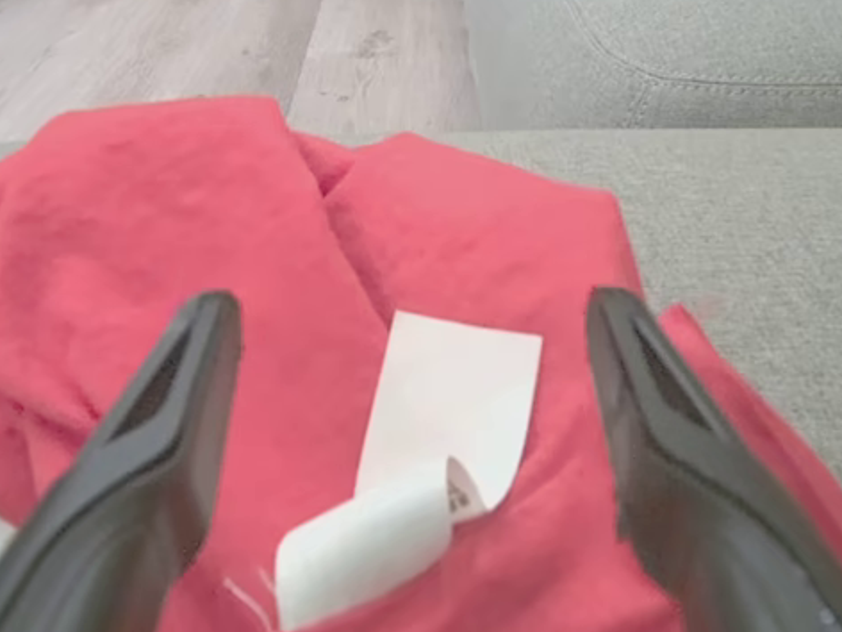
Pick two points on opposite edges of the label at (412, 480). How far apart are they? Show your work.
Real span ~ 4.8 cm
Endpoints: (349, 608), (488, 329)
Span in the image = sqrt((488 - 349)**2 + (608 - 329)**2) = 312 px
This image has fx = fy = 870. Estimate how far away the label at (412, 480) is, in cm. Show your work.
Distance from the camera = focal length * real span / span in the image = 870 * 4.8 / 312 = 13.4 cm
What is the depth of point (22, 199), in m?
0.162
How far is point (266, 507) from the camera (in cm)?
13.2
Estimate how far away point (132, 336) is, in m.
0.151
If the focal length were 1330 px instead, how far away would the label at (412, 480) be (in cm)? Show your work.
Distance from the camera = focal length * real span / span in the image = 1330 * 4.8 / 312 = 20.5 cm
